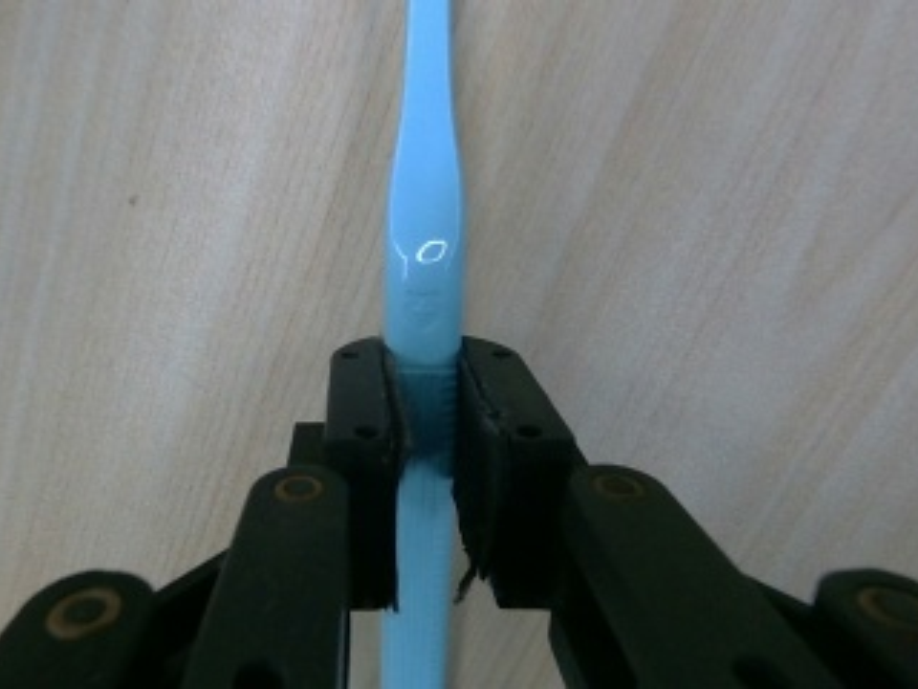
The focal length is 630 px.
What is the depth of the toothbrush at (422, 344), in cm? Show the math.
Physical span ~ 1.1 cm
Opposite edges: (385, 344), (459, 344)
Span in pixels = 459 - 385 = 74 px
Depth = focal length * physical span / span in pixels = 630 * 1.1 / 74 = 9.4 cm
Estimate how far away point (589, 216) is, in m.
0.11
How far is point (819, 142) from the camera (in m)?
0.11
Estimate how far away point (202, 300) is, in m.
0.12
